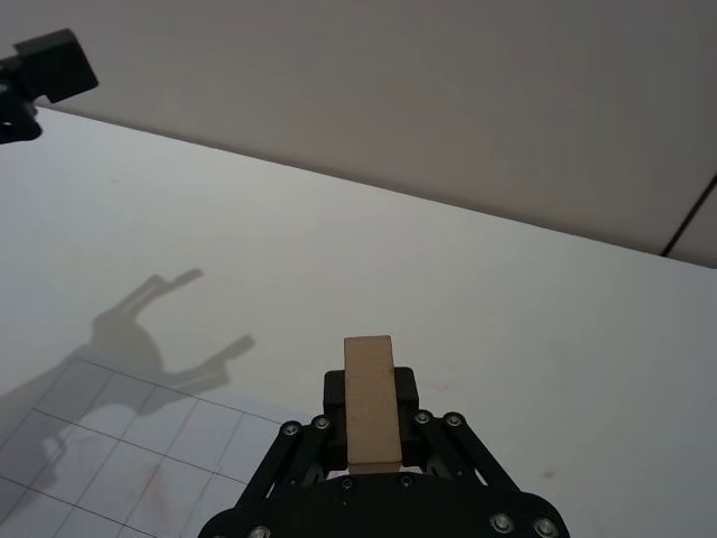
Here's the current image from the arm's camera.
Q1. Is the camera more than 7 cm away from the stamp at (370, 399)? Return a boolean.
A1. True

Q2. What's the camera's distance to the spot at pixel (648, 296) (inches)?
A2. Depth: 12.9 in.

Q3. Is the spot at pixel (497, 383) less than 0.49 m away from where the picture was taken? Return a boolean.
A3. True

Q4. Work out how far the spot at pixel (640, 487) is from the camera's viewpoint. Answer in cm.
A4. Approximately 24.8 cm.

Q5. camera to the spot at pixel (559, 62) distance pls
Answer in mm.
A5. That's 295 mm.

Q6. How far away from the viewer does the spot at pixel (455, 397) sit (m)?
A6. I'd estimate 0.288 m.

